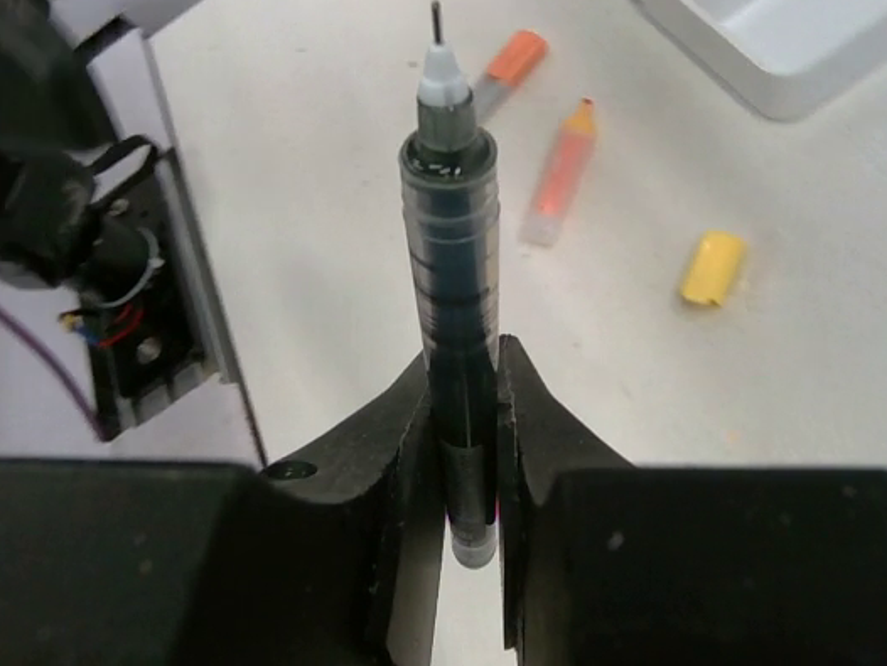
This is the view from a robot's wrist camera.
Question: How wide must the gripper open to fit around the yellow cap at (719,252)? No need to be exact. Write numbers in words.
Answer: Two centimetres.

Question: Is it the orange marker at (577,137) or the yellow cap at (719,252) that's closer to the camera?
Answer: The yellow cap.

